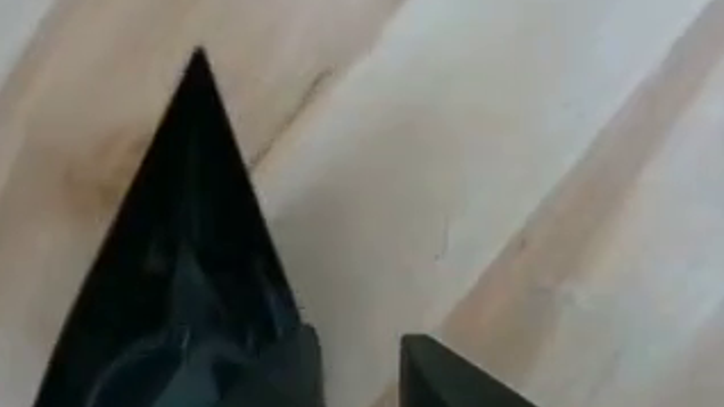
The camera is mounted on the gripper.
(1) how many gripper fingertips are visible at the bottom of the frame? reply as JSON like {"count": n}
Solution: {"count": 2}
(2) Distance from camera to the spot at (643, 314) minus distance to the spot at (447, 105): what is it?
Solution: about 2.5 cm
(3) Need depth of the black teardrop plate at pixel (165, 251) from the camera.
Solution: about 13.0 cm
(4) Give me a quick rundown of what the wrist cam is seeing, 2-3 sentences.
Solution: A glossy black object tapering to a sharp point lies on a pale wood-grain surface, at the left of the view. Dark gripper fingertips poke in from the bottom edge, one of them overlapping the black object's side. The rest of the surface in view is clear, and the image is a bit blurry.
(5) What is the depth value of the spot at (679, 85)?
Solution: about 16.0 cm
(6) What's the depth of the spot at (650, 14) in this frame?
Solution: about 15.5 cm
